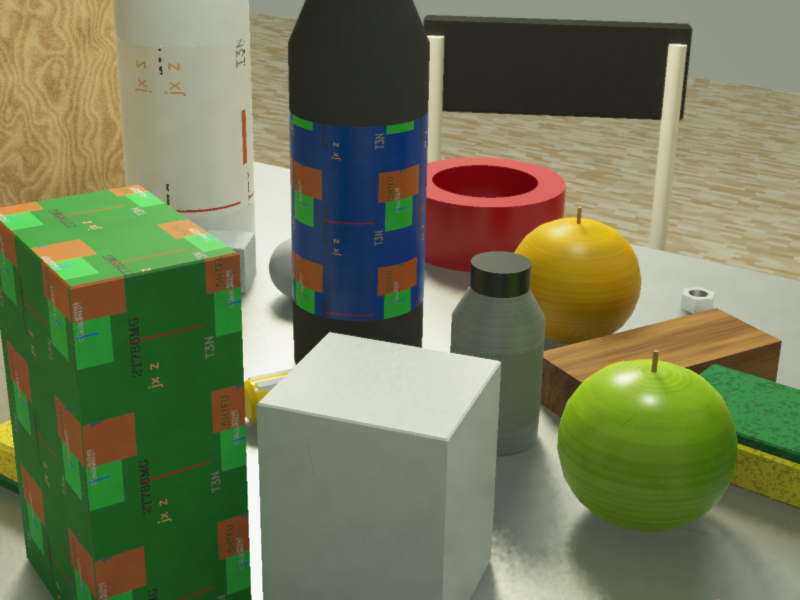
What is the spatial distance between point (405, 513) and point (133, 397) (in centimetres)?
11.2

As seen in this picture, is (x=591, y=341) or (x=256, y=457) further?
(x=591, y=341)

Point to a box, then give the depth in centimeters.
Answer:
[378, 473], 48.7 centimeters

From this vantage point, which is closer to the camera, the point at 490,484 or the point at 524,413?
the point at 490,484

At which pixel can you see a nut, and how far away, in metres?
(697, 300), 0.823 metres

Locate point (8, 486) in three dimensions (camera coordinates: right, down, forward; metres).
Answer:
(-0.187, 0.089, 0.616)

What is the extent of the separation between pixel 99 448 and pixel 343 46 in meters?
0.277

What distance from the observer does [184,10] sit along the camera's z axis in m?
0.805

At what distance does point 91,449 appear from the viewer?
0.458 meters

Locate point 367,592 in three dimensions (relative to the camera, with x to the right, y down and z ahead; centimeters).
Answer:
(-1.3, 11.6, 51.0)

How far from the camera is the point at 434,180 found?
3.059 feet

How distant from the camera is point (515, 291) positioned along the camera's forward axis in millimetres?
630

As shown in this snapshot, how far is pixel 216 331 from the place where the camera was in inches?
18.50

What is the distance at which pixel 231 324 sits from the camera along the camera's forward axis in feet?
1.550

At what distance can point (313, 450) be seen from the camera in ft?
1.619

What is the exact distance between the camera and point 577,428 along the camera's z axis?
0.574 meters

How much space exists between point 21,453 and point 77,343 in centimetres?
11.7

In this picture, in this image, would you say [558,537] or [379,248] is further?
[379,248]

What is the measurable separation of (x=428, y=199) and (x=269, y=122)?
12.503 ft
